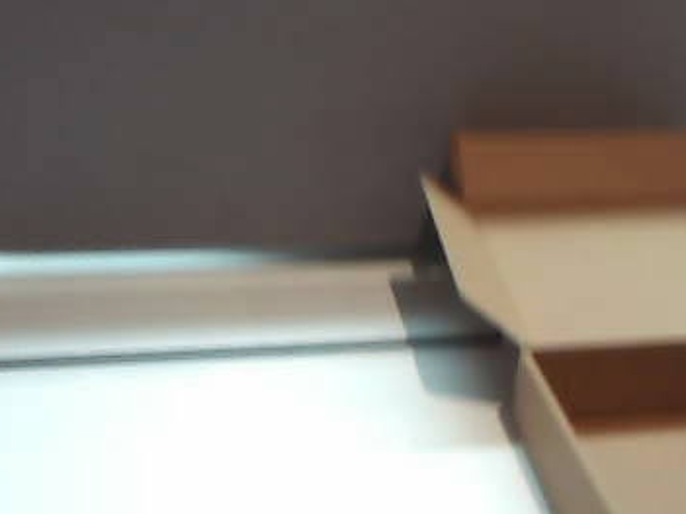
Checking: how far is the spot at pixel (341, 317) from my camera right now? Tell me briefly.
Estimated at 69.5 centimeters.
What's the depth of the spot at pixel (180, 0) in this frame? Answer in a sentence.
That's 65.8 centimeters.
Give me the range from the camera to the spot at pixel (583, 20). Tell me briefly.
Estimated at 69.1 centimeters.
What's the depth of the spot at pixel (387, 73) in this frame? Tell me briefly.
69.7 centimeters, roughly.
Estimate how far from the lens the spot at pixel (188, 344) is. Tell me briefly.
65.9 centimeters or so.
